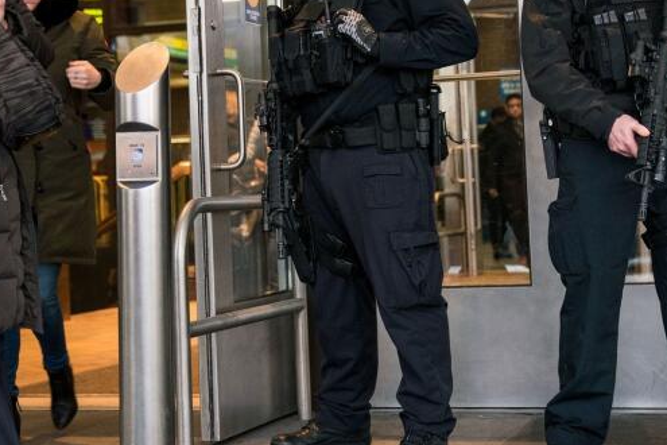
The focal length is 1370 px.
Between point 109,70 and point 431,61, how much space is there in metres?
1.30

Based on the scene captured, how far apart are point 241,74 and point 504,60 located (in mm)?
932

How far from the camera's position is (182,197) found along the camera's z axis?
9987 millimetres

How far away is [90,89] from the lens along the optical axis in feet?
14.8

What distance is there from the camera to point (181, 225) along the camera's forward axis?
12.4 feet

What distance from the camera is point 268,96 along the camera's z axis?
4.01 m

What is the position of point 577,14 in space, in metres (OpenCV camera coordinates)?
(0.67, -0.57, 3.75)

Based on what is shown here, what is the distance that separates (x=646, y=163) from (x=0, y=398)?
1.72m

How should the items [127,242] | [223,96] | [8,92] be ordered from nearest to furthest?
[8,92] < [127,242] < [223,96]

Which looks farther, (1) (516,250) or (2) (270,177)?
(1) (516,250)

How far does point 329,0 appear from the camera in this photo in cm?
391

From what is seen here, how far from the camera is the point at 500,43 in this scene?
481cm

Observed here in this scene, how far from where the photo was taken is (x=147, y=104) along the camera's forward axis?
3.60 meters

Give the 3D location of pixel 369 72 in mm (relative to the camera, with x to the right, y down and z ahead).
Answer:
(103, -427, 3874)

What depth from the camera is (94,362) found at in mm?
6709

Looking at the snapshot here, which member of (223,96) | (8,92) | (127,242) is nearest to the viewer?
(8,92)

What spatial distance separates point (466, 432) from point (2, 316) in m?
1.92

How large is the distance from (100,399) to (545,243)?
1.95 m

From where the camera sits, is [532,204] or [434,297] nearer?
[434,297]

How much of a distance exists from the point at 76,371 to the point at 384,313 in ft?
9.26

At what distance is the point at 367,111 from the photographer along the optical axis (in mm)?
3930

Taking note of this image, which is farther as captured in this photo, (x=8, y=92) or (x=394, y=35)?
(x=394, y=35)

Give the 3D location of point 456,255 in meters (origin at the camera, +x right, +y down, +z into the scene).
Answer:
(0.44, 0.12, 4.88)
